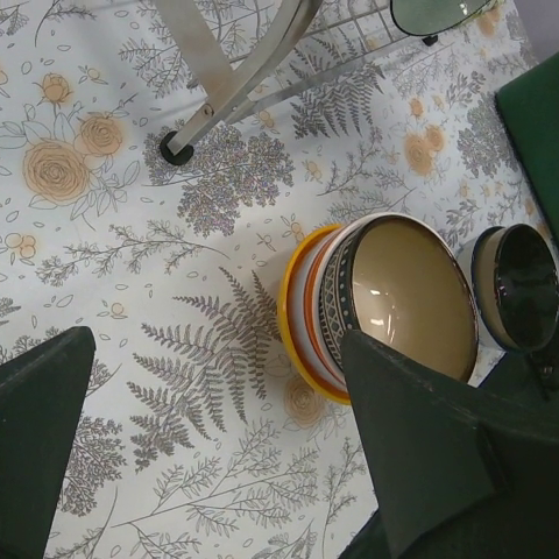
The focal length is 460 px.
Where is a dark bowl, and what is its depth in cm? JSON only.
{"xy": [521, 285], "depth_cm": 41.1}
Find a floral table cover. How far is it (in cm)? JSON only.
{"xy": [32, 233], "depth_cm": 26.8}
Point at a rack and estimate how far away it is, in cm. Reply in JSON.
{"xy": [175, 148], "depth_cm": 30.9}
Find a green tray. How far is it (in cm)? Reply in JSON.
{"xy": [556, 128], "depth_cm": 52.7}
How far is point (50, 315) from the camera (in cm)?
26.5
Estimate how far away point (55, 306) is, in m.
0.268
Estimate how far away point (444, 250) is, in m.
0.294
